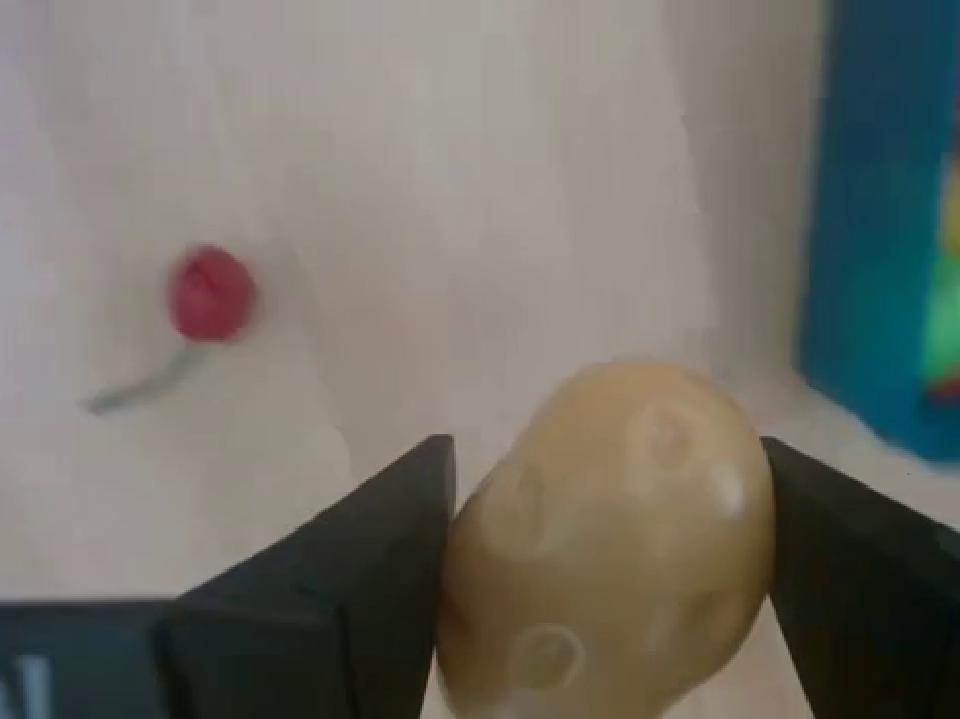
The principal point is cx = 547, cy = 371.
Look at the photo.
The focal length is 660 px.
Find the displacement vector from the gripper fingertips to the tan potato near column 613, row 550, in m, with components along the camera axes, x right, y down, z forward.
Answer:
(-0.002, 0.005, -0.027)
